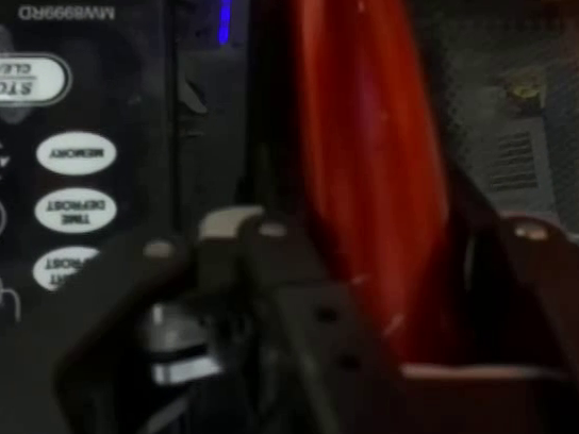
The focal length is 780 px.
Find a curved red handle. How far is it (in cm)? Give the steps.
Position in the image: (368, 130)
Opposite edges: (299, 121), (427, 100)
Apparent span = √((427 - 299)² + (121 - 100)²) = 130 px
Physical span ≈ 2.5 cm
Distance from the camera = focal length × physical span / apparent span = 780 × 2.5 / 130 = 15.0 cm
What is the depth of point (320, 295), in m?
0.10
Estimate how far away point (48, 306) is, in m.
0.10
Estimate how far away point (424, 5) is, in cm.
19.7
